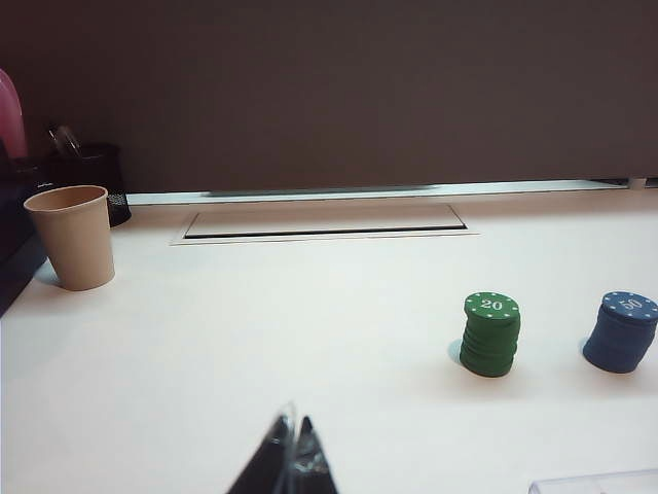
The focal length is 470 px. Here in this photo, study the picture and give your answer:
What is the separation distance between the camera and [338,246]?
0.565 meters

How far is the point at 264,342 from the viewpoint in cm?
39.1

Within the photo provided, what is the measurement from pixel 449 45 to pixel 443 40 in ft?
0.037

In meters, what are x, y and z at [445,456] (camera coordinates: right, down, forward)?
(0.066, 0.127, 0.285)

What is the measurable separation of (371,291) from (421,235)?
157mm

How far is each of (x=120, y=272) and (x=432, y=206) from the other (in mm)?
424

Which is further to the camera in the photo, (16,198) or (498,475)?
(16,198)

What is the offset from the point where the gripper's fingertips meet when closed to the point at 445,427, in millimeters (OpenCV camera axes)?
(80, 79, 212)

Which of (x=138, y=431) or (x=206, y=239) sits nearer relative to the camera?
(x=138, y=431)

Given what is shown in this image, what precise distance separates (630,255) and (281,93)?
0.475 meters

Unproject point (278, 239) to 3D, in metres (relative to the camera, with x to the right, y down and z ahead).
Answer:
(-0.075, -0.011, 0.585)

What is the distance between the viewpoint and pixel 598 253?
54.1 cm

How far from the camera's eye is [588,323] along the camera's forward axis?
16.31 inches

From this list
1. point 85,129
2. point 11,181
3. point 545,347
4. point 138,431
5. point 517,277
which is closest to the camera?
point 138,431

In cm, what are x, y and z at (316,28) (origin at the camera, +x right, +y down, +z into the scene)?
(-2.8, -28.1, 59.9)

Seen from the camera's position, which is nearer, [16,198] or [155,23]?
[16,198]

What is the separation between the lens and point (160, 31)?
0.587 m

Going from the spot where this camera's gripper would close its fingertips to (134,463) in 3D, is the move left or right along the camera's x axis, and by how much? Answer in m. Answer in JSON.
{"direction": "left", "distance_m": 0.113}

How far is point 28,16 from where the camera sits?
569 mm

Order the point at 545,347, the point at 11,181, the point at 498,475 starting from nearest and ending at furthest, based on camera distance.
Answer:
the point at 498,475 < the point at 545,347 < the point at 11,181

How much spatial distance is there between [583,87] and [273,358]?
22.93 inches

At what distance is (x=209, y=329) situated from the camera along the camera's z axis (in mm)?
409

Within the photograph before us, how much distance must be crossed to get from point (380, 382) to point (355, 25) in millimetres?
462

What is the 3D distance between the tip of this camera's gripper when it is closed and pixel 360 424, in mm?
229

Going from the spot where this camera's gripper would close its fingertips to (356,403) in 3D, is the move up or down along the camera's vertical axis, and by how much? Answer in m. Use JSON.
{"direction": "down", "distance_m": 0.071}

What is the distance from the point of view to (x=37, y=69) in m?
0.597

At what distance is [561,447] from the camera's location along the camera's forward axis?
0.958ft
